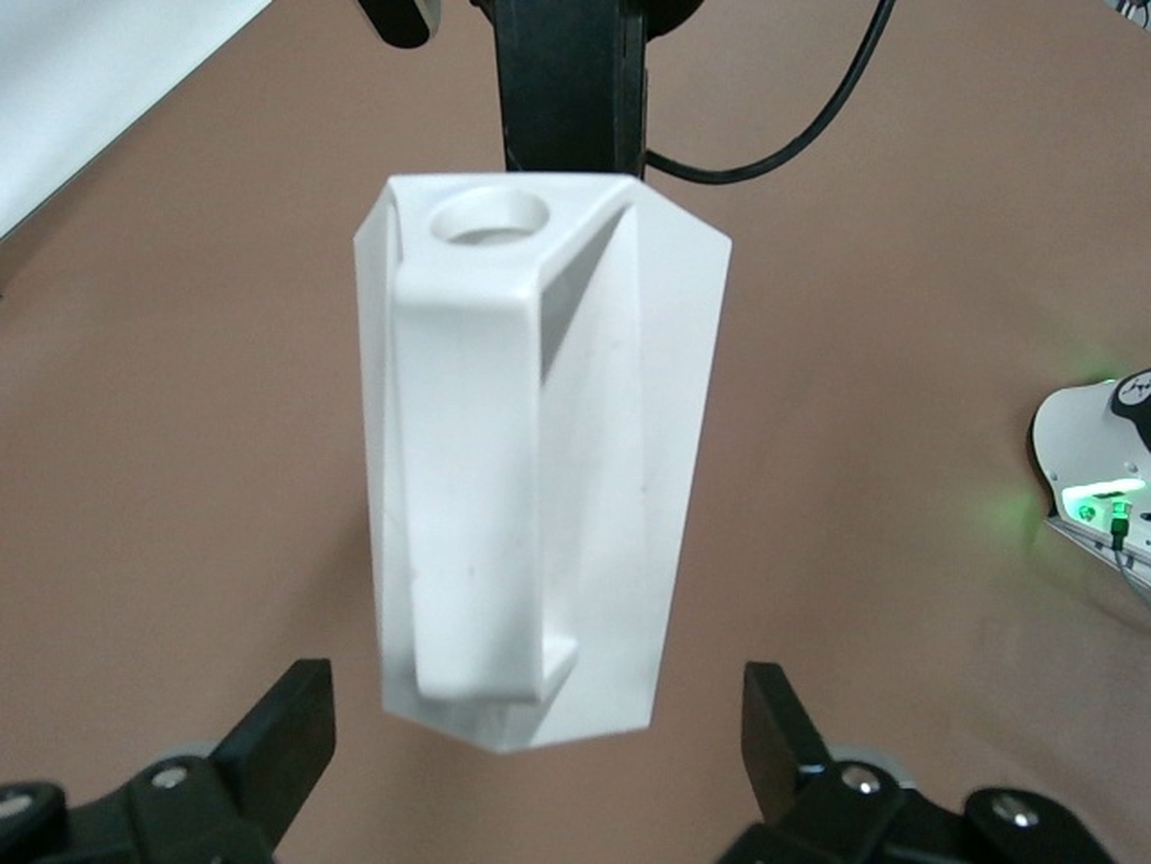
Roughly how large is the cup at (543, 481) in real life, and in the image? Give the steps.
Actual size ≈ 14.3 cm
Edges: (543, 175), (543, 744)
Size in pixels = 744 − 175 = 569 px
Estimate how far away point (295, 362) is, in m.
0.625
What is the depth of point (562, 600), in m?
0.167
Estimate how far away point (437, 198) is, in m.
0.167
